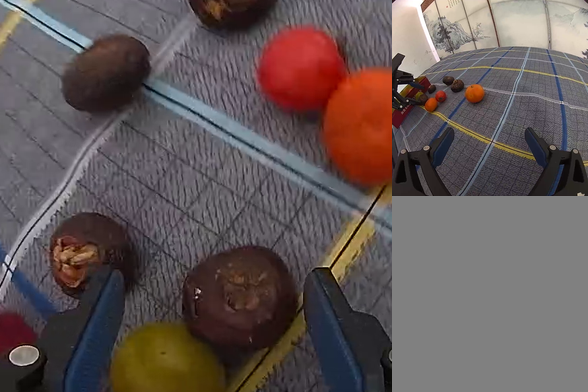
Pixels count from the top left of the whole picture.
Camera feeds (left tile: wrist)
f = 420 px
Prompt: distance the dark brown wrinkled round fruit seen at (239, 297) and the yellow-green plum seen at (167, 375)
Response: 3.2 centimetres

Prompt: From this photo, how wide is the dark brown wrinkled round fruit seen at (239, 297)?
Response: 3.6 centimetres

